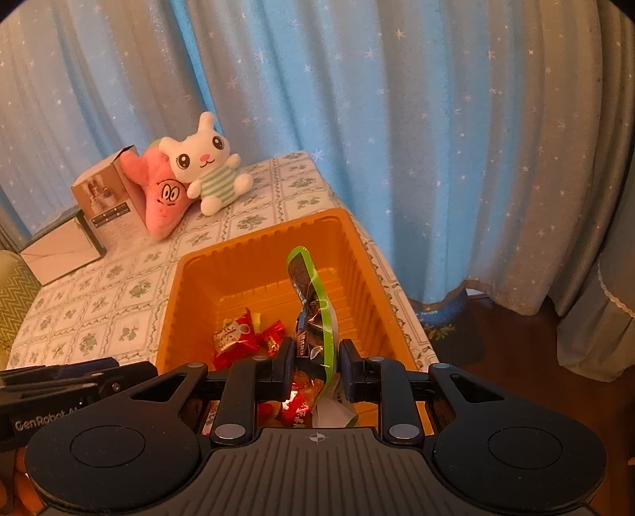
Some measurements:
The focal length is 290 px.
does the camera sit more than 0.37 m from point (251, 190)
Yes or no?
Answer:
Yes
